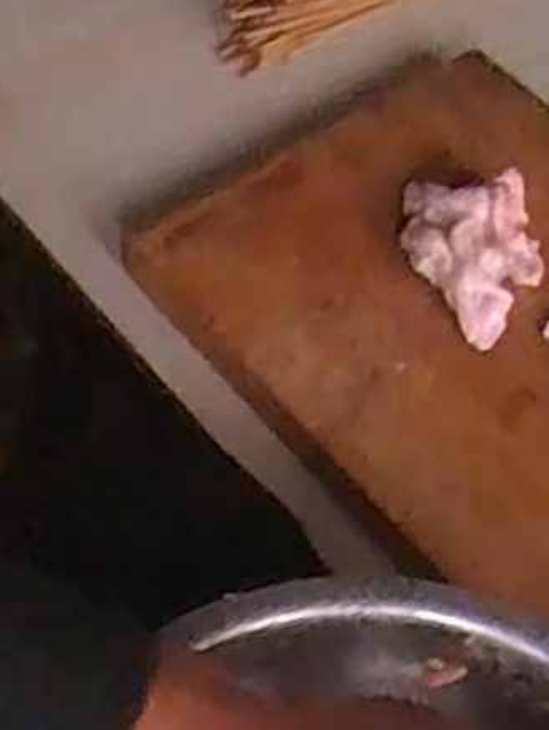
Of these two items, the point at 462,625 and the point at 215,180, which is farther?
the point at 215,180

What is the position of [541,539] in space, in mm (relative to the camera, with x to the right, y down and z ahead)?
(93, 62, 410)

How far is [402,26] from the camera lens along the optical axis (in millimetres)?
564

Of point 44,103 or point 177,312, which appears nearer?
point 177,312

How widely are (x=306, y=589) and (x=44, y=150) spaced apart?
0.260 m

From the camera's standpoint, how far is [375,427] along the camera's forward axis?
421 millimetres

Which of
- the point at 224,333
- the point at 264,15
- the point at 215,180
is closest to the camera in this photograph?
the point at 224,333

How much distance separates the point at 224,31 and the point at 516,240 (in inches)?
7.08

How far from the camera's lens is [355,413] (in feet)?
1.389

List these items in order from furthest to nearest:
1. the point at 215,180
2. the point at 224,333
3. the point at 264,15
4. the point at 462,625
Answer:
the point at 264,15, the point at 215,180, the point at 224,333, the point at 462,625

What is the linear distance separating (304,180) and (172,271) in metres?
0.074

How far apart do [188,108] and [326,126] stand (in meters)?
0.063

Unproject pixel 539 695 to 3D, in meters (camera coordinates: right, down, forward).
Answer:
(0.081, 0.101, 0.353)

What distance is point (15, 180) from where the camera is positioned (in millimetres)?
507

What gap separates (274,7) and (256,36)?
0.59 inches

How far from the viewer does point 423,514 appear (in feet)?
1.337

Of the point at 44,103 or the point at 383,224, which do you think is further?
the point at 44,103

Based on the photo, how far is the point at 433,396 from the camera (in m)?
0.434

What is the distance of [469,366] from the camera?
0.447 meters

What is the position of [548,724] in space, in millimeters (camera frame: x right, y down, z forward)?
(86, 114, 365)

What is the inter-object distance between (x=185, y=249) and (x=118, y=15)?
162 mm

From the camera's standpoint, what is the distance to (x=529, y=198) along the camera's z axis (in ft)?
1.602

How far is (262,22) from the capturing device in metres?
0.547
